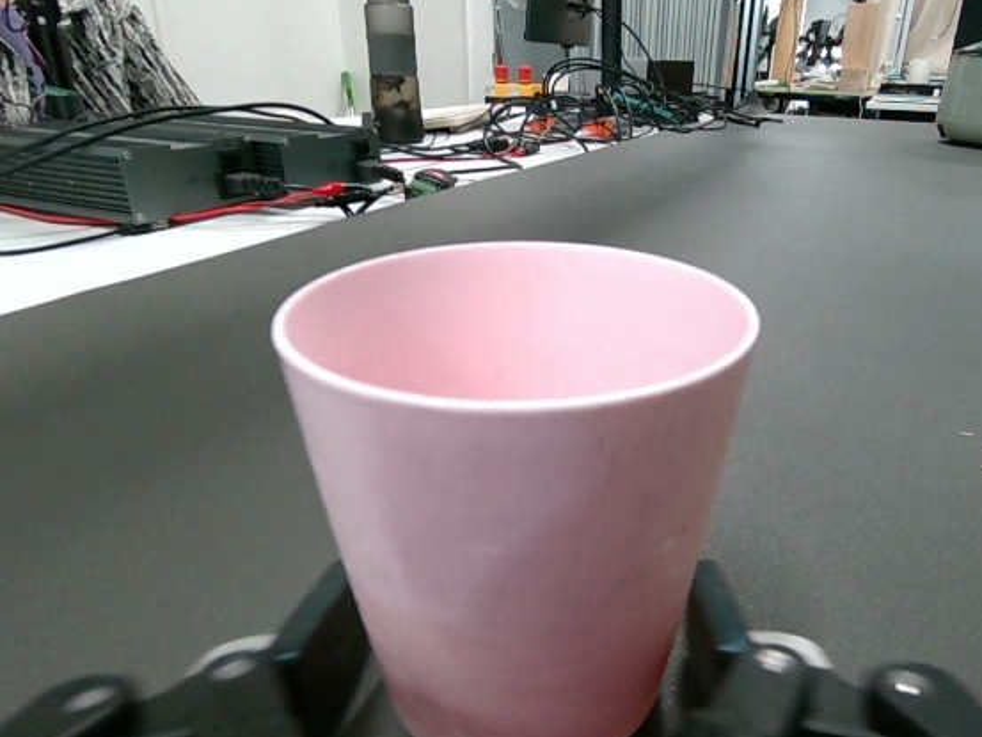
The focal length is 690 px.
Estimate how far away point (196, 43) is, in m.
2.201
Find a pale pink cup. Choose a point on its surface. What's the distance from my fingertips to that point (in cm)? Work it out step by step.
Where the fingertips would meet: pixel (531, 619), depth ≈ 16.4 cm
Pale pink cup: pixel (519, 405), depth ≈ 8.1 cm
Forward = object depth - fingertip depth = 8.1 - 16.4 = -8.3 cm
Right of the fingertips ≈ 0.4 cm
Down from the fingertips ≈ -5.7 cm
Distance = √(forward² + right² + down²) = √((-8.3)² + 0.4² + (-5.7)²) = 10.1 cm
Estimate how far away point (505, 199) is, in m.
0.623
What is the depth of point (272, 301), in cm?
36.1
